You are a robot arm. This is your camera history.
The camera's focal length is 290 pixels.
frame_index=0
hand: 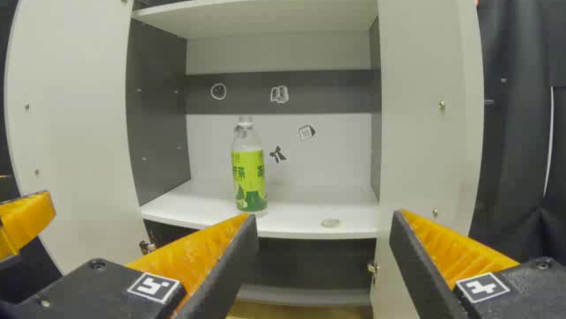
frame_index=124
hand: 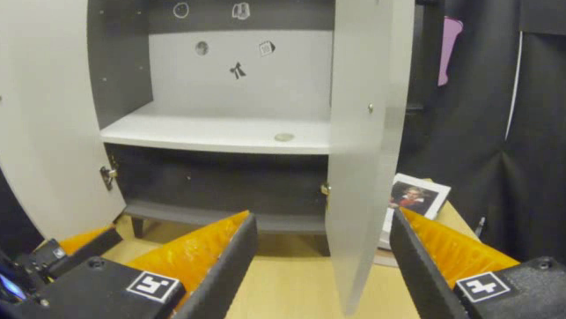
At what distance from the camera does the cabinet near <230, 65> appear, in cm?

Around 63.0cm

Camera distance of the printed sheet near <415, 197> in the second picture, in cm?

Around 64.6cm

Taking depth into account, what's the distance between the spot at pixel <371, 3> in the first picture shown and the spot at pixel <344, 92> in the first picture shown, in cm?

Around 26.6cm

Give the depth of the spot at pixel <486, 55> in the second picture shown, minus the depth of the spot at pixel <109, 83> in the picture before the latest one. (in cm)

35.6cm

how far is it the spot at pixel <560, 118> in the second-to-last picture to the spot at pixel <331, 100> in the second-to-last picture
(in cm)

Around 86.6cm

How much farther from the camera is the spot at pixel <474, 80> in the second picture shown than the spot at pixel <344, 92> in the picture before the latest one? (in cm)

20.4cm

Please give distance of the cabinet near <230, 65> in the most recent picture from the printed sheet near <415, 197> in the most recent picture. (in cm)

Around 58.6cm

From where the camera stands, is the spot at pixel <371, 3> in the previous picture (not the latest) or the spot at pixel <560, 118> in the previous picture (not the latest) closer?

The spot at pixel <371, 3> in the previous picture (not the latest)

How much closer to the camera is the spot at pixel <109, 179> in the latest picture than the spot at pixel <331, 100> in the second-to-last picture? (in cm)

9.6cm

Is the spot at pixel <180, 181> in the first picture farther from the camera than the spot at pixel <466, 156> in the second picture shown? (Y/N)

N

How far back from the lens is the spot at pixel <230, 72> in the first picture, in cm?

Around 65.0cm

